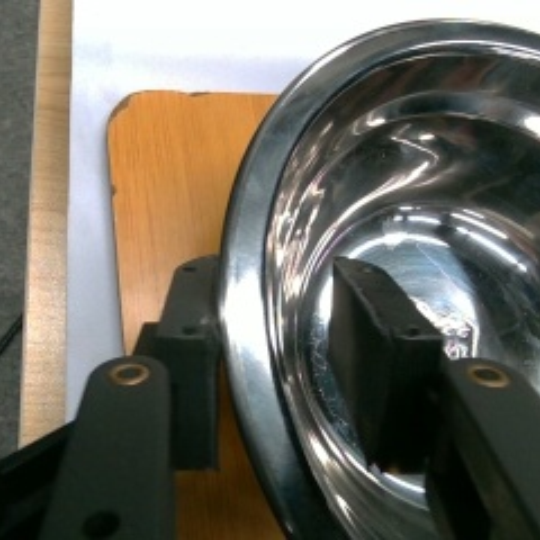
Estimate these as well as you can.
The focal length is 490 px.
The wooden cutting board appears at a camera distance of 13.6 cm.
